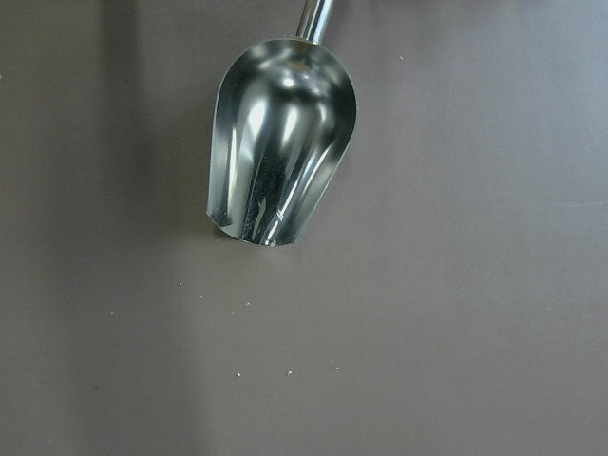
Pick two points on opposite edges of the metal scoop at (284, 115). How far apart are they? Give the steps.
Actual span ≈ 14.4 cm
Opposite edges: (271, 244), (293, 37)
Span in the image = √((293 - 271)² + (244 - 37)²) = 208 px
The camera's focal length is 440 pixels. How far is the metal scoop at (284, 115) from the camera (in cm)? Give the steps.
Depth = focal length × actual span / span in the image = 440 × 14.4 / 208 = 30.5 cm
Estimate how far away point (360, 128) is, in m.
0.345
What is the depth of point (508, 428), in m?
0.359
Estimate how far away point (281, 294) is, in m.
0.340
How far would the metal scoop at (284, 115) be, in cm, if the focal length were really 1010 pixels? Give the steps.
Depth = focal length × actual span / span in the image = 1010 × 14.4 / 208 = 69.9 cm
